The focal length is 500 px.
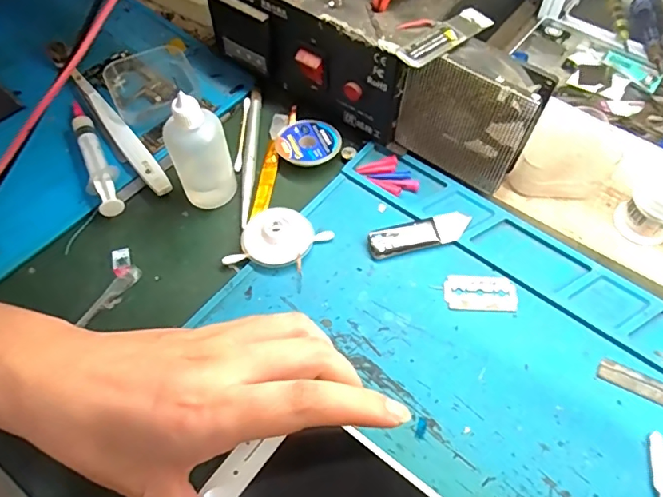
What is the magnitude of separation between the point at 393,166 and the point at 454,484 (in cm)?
20.0

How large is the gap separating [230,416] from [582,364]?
0.642 feet

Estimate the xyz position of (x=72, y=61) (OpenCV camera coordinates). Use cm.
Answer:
(-14.6, -10.6, 28.1)

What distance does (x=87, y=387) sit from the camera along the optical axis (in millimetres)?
209

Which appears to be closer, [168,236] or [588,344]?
[588,344]

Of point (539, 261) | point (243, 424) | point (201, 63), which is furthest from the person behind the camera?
point (201, 63)

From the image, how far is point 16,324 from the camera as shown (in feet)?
0.77

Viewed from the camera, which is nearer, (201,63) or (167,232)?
(167,232)

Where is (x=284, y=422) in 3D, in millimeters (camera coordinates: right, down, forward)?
(-19, 71, 202)

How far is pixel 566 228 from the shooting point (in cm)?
32.9

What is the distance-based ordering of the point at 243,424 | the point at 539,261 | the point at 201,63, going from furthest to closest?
1. the point at 201,63
2. the point at 539,261
3. the point at 243,424

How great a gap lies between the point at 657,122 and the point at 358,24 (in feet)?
0.78

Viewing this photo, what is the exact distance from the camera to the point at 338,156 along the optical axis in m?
0.35

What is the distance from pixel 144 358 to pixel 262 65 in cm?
22.8

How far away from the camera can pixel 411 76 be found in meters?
0.30

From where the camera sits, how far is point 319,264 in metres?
0.31

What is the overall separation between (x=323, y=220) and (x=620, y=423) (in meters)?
0.20

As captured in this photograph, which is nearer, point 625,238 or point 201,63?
point 625,238

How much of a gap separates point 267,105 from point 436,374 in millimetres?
238

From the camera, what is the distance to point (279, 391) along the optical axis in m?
0.21

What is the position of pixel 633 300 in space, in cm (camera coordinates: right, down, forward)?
(17.7, 3.1, 29.2)

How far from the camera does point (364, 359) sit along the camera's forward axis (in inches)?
11.02

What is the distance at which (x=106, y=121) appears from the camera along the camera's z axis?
36.0cm
